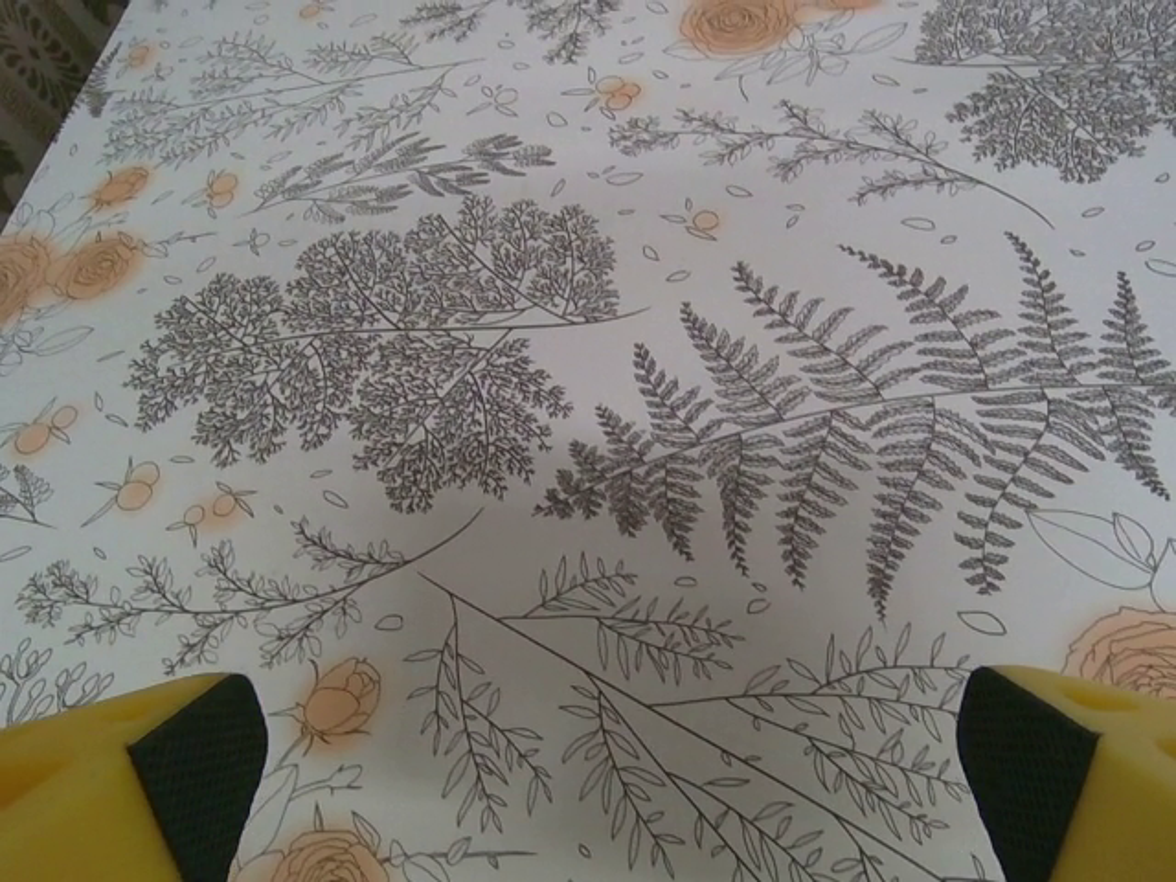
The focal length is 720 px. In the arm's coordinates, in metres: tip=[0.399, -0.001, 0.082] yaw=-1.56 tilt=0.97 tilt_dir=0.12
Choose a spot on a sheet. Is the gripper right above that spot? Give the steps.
Sheet: pixel (601, 394)
Going straight down, the gripper lands at: (656, 756)
Gap right in the image ≈ -0.010 m
Gap up in the image ≈ 0.089 m
Image right, in the arm's axes = (cos(yaw), sin(yaw)) = (cos(-1.56), sin(-1.56)) = (0.011, -1.000)
Image up, in the arm's axes = (-sin(yaw), cos(yaw)) = (1.000, 0.011)
Move = gap right × image right + gap up × image up = -0.010 × (0.011, -1.000) + 0.089 × (1.000, 0.011) = (0.089, 0.011) m
New position = tip + move = (0.399, -0.001) + (0.089, 0.011) = (0.488, 0.010) m
Distance to move = √(0.089² + 0.011²) = 0.090 m
Lined up (within 0.02 m)? 0.090 ≥ 0.02, so no
